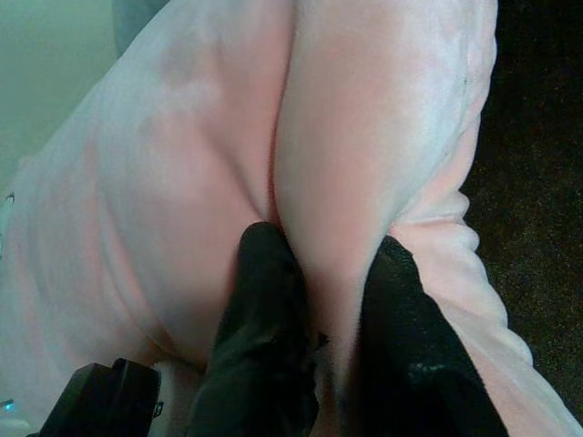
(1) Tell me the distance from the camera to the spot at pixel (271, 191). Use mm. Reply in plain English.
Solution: That's 90 mm.
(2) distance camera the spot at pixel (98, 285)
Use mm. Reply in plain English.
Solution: Estimated at 124 mm.
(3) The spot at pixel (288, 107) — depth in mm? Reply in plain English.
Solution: Looks like 79 mm.
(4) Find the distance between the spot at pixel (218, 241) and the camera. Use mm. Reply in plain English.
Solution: Estimated at 98 mm.
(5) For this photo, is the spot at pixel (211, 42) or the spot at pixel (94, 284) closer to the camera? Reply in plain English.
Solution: The spot at pixel (211, 42) is in front.
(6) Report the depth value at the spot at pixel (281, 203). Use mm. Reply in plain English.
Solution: That's 80 mm.
